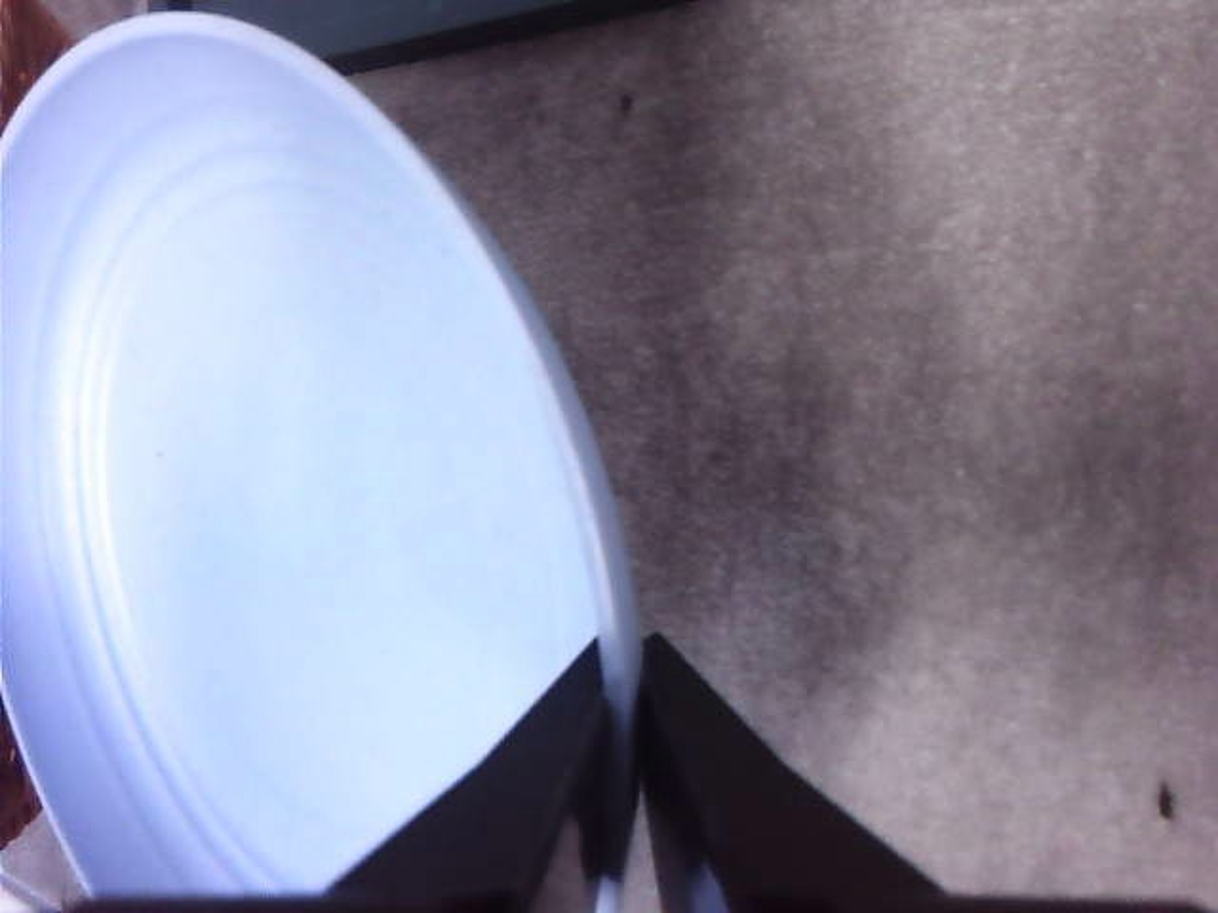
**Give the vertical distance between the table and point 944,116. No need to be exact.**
0 centimetres

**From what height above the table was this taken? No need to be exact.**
16 centimetres

